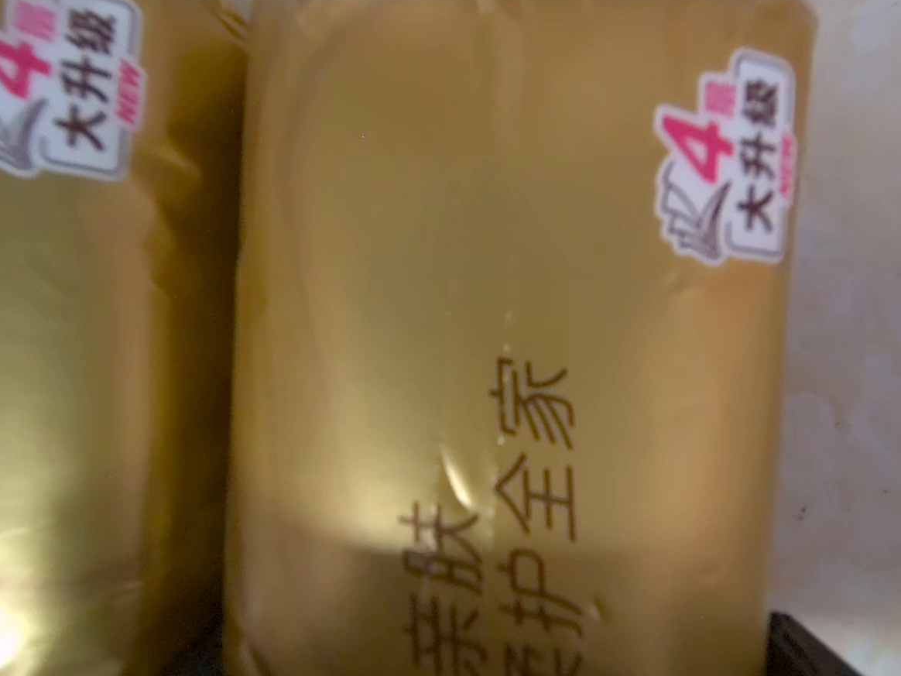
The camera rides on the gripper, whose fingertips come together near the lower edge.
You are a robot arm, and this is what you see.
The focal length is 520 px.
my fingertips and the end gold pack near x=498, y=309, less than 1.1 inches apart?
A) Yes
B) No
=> B) No
